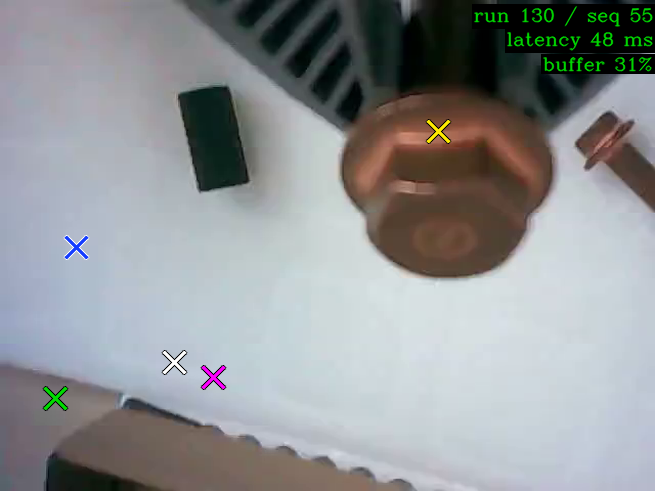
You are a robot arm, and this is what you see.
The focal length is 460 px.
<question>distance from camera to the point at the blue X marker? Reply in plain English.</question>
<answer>Seen from the camera, the point at the blue X marker lies at a depth of 28.1 cm.</answer>
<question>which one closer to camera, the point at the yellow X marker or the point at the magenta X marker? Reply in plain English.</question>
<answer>Measured from the camera, the closer of the point at the yellow X marker and the point at the magenta X marker is the point at the yellow X marker.</answer>
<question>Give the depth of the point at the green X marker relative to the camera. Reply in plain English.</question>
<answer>From where the picture was taken, the point at the green X marker is about 27.1 cm away.</answer>
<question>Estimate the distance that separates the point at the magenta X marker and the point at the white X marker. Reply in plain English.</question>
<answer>The Euclidean distance from the point at the magenta X marker to the point at the white X marker measures 2.6 cm.</answer>
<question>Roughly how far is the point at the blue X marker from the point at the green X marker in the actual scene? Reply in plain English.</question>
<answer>Straight-line distance, the point at the blue X marker to the point at the green X marker: 8.9 cm.</answer>
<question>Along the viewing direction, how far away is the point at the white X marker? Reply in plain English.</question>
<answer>The depth of the point at the white X marker is 29.0 cm.</answer>
